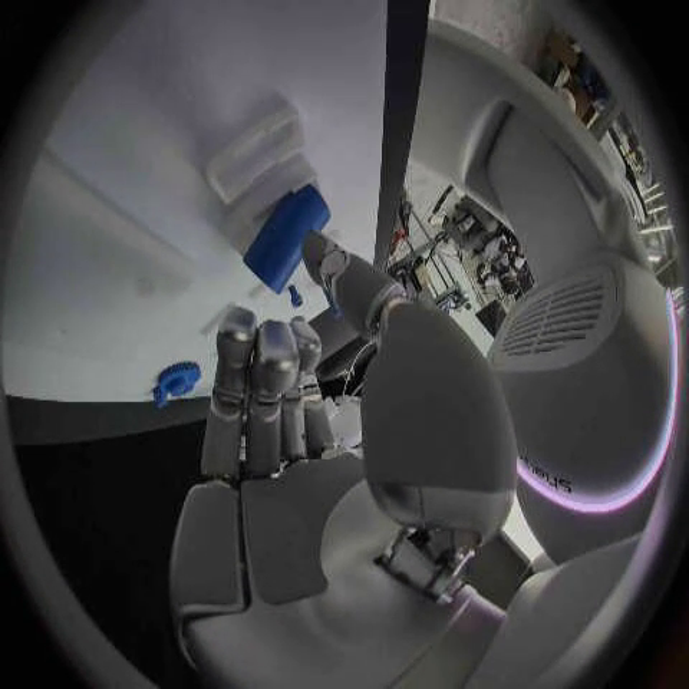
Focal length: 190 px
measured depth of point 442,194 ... 156.4 centimetres
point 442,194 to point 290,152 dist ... 214.5 centimetres
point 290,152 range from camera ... 8.8 centimetres
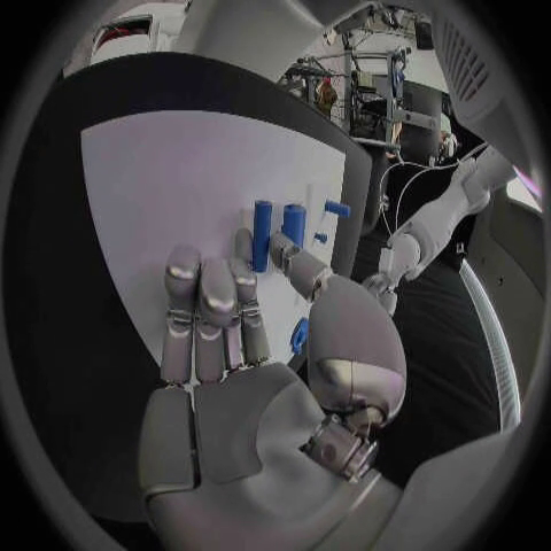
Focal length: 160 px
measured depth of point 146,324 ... 9.4 centimetres
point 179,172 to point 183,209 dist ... 2.1 centimetres
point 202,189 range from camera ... 10.2 centimetres
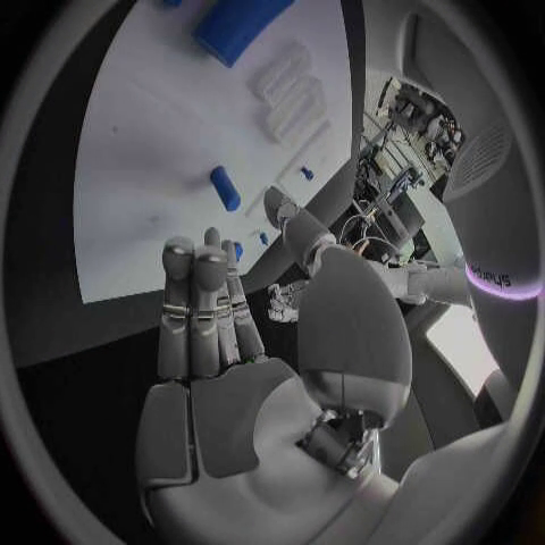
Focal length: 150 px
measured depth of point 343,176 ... 35.8 centimetres
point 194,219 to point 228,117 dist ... 10.4 centimetres
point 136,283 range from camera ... 17.3 centimetres
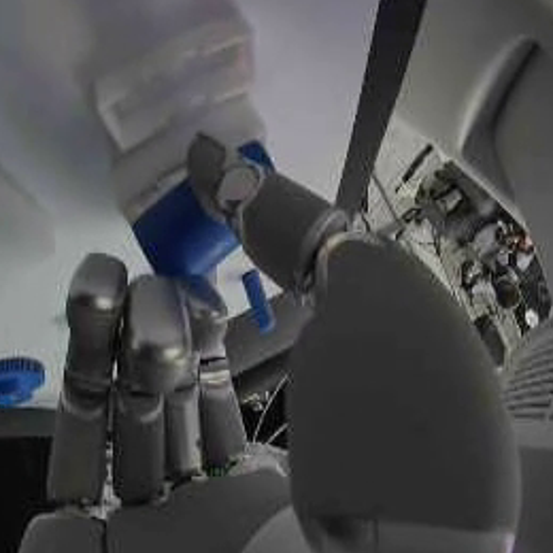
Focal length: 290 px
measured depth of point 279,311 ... 41.9 centimetres
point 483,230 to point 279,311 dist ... 253.7 centimetres
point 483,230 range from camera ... 214.4 centimetres
